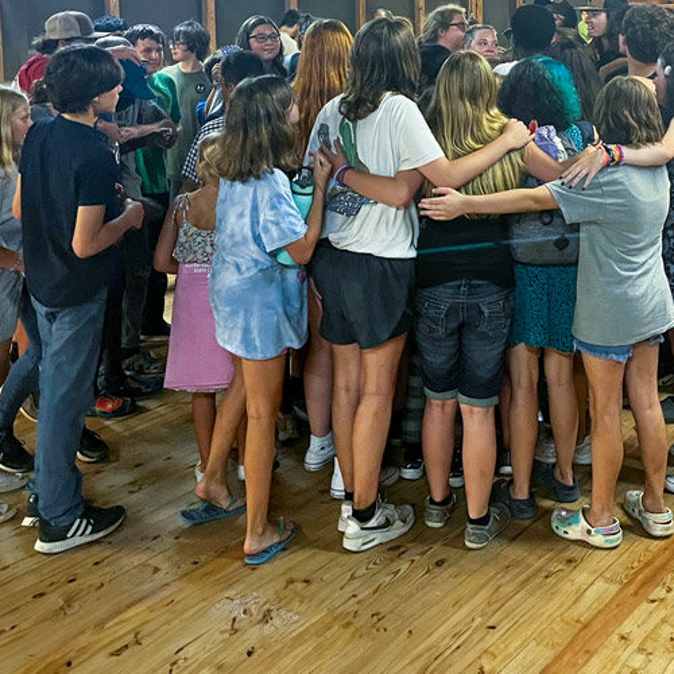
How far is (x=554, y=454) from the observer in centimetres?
339

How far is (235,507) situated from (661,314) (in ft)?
4.87

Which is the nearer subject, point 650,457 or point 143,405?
point 650,457

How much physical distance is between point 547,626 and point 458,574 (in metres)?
0.34

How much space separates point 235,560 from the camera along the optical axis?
2.84 metres

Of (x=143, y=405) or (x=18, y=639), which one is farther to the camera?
(x=143, y=405)

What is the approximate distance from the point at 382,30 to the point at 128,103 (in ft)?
5.29

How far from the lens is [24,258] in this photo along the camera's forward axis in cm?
282

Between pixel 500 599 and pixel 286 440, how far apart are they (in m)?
1.34

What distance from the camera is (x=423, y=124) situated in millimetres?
2554

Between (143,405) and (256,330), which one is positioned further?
(143,405)

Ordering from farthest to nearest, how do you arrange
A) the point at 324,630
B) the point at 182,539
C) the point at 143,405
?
1. the point at 143,405
2. the point at 182,539
3. the point at 324,630

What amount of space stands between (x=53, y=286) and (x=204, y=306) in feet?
1.66

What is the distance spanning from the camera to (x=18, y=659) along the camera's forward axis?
2392 millimetres

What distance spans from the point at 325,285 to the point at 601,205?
82 centimetres

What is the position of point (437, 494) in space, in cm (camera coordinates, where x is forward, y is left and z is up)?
(299, -32, -50)

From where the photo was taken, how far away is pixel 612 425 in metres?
2.79

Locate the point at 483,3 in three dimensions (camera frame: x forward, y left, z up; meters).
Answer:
(12.97, -2.04, 4.65)

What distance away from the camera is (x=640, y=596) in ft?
8.51

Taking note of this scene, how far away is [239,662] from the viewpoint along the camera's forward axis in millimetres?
2346

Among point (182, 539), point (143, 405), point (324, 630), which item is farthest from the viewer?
point (143, 405)

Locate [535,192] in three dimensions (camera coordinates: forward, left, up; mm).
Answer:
(2604, -554, 404)

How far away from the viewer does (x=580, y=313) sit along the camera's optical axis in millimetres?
2712
